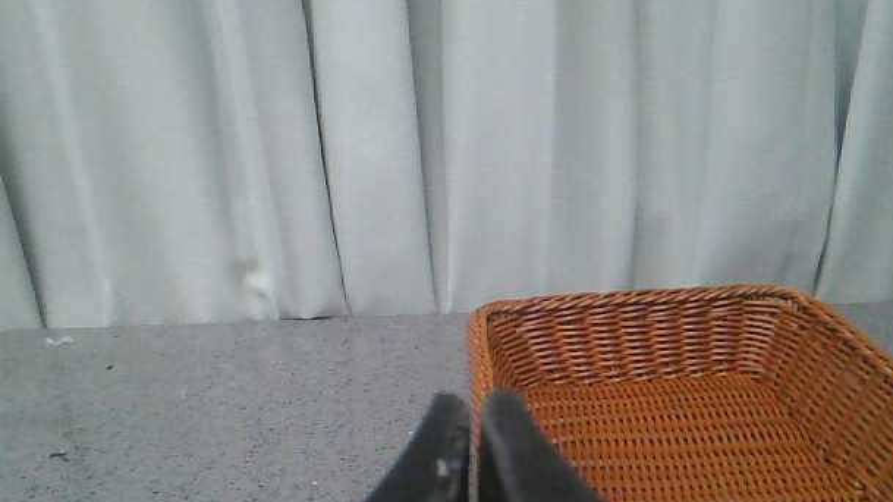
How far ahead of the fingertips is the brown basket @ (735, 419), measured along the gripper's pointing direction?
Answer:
0.303m
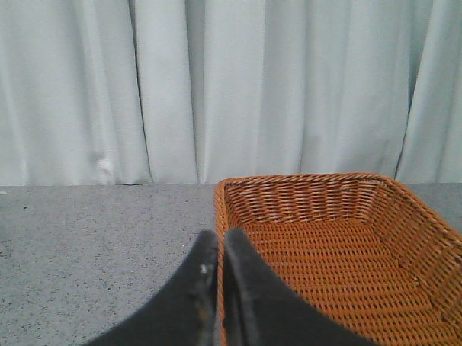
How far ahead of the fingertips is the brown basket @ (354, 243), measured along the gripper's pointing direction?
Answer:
0.301m
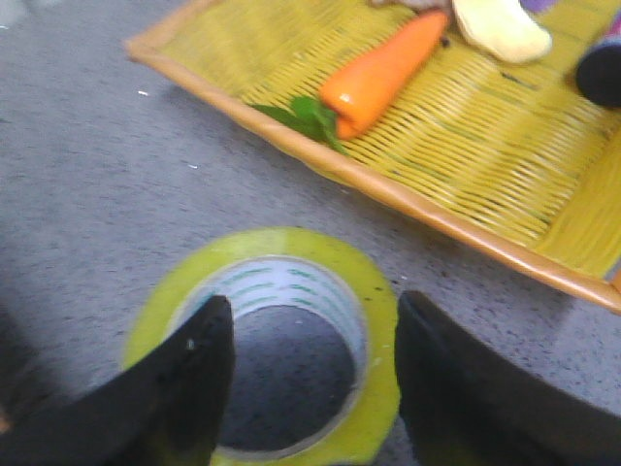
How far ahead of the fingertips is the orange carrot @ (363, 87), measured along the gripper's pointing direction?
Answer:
0.196m
